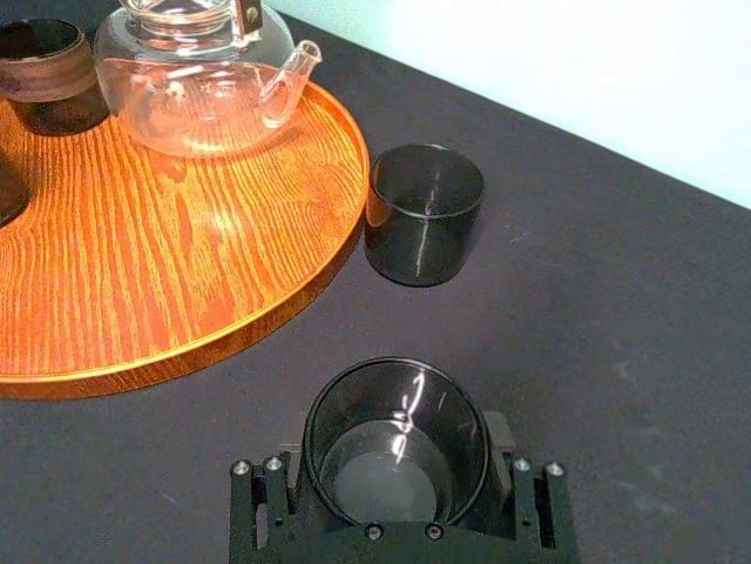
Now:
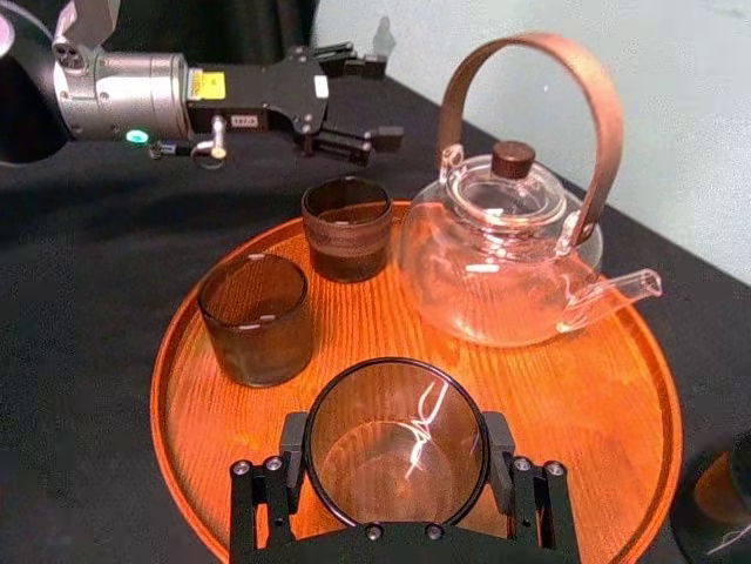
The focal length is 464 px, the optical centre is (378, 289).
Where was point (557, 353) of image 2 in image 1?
[279, 153]
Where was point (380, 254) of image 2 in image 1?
[93, 98]
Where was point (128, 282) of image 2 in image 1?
out of view
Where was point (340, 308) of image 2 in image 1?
[60, 157]
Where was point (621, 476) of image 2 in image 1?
[326, 226]
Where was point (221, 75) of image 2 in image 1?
out of view
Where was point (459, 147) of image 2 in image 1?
out of view
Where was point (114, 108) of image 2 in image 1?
out of view
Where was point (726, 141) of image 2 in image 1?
out of view
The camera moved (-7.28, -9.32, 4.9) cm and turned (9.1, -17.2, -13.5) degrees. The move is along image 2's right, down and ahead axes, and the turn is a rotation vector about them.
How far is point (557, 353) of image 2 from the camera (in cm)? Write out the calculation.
Match in image 1: (279, 153)
Lens distortion: small
Without the rotation = (279, 153) rotated by (-9.1, 17.2, 13.5) degrees = (444, 229)
Shift in y = 229 - 353 = -124 px
Pixels from centre = 229 - 289 = -60 px
Depth = (focal length * move down - pixels from centre * move ahead) / shift = (464 * (-9.32) - (-60) * 4.9) / (-124) = (-4324.48 - (-294)) / (-124) = -4030.48 / (-124) = 32.5 cm
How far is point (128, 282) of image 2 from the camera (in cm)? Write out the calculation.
Match in image 1: out of view, so can't triangulate
Estimated depth ~ 38.2 cm
